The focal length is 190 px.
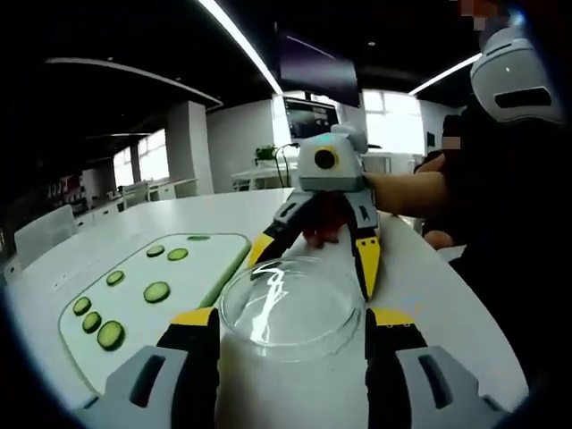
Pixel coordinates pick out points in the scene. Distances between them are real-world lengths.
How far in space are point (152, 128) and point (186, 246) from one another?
5.822 m

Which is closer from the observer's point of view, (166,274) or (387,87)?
(166,274)

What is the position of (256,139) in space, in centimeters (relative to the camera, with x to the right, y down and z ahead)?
(-90.0, -193.9, 436.5)

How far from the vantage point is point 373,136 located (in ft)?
13.108

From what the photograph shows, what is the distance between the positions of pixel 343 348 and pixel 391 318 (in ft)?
0.126

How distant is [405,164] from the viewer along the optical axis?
3.927 m

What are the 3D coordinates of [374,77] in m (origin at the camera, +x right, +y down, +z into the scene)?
(1.893, -3.219, 3.127)

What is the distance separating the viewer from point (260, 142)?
4.373m

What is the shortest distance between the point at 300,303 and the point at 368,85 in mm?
5098

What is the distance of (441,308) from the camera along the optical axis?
0.105 metres

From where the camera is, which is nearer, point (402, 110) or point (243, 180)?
point (243, 180)

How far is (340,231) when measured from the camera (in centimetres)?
28.0

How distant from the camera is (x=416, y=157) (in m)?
3.832

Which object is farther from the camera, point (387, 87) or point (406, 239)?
point (387, 87)

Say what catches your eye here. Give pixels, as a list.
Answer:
- clear petri dish [290, 307]

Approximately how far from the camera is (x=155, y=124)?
147.48 inches

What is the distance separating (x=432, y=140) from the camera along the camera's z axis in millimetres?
3619

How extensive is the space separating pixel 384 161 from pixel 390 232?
4.530 meters
